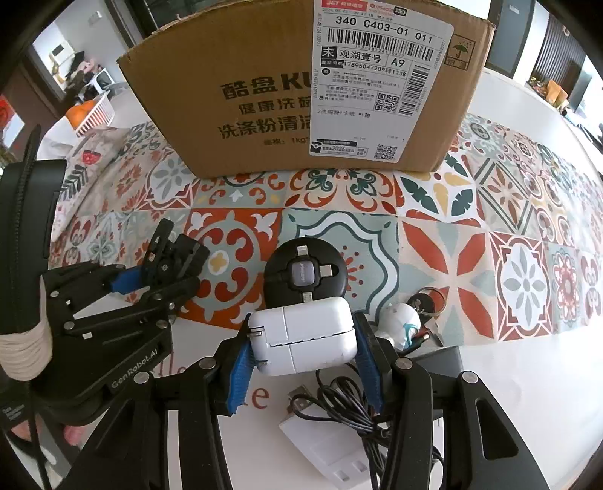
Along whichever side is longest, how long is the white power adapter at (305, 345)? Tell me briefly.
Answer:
Around 42 millimeters long.
